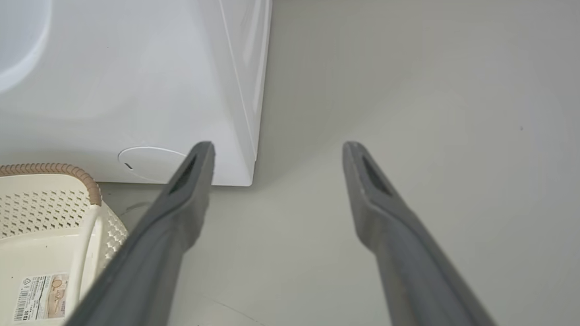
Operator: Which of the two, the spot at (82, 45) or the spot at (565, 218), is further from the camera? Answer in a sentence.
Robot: The spot at (565, 218) is the more distant one.
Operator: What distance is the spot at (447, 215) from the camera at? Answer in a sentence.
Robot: It's 48.0 centimetres away.
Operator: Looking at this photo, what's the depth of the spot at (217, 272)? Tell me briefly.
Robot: 45.4 centimetres or so.
